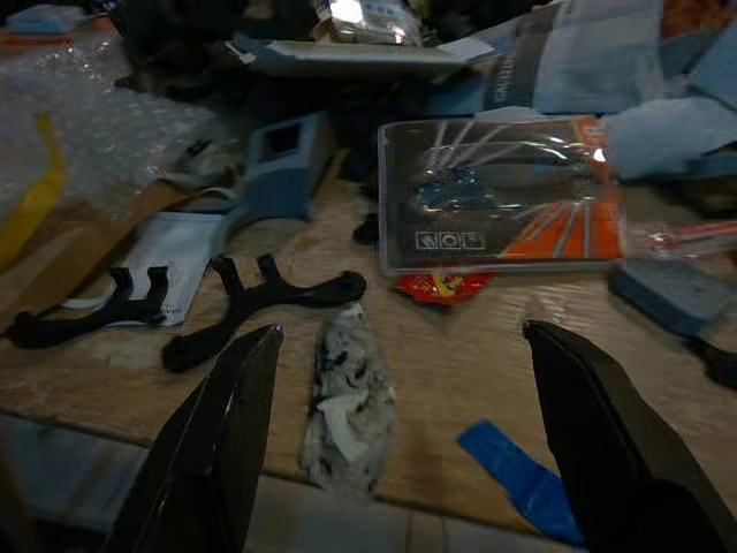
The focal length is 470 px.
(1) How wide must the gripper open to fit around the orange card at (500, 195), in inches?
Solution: 4.7in.
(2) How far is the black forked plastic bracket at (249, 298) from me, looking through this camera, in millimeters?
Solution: 212mm.
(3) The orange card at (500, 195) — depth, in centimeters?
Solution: 24.1cm.
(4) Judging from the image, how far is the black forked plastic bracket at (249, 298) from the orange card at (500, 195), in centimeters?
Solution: 13.5cm.
